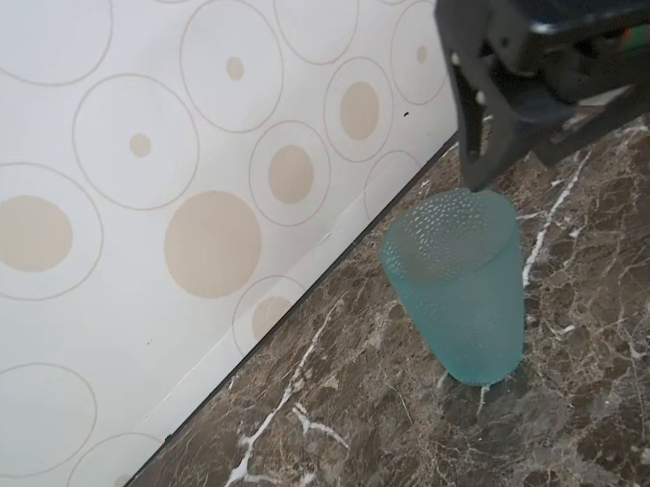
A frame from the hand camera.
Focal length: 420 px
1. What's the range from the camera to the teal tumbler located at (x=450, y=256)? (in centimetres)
About 23.9 centimetres.
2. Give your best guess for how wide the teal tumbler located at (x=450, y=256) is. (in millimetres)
About 71 millimetres.
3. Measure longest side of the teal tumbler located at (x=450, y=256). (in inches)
About 4.9 inches.
